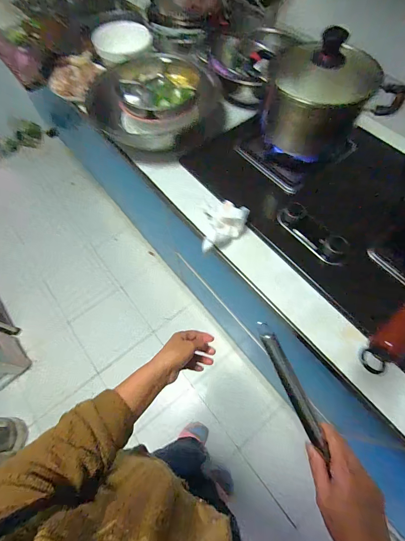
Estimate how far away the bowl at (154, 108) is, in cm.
73.5
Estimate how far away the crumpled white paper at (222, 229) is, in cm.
59.7
